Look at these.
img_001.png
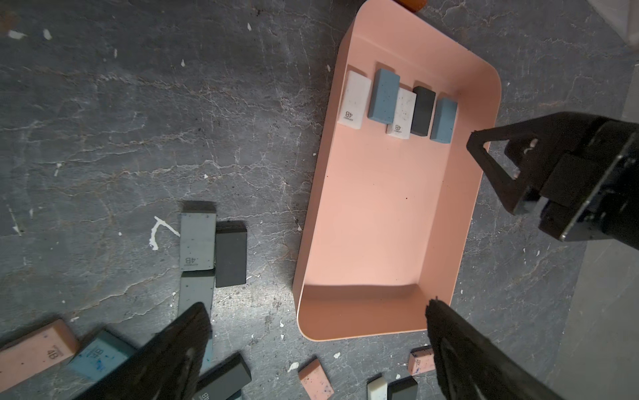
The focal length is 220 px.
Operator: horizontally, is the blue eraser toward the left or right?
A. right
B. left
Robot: A
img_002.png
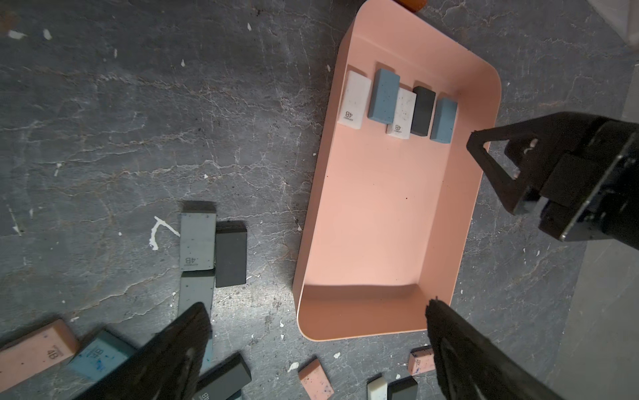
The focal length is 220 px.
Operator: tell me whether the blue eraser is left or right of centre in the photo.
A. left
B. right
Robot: B
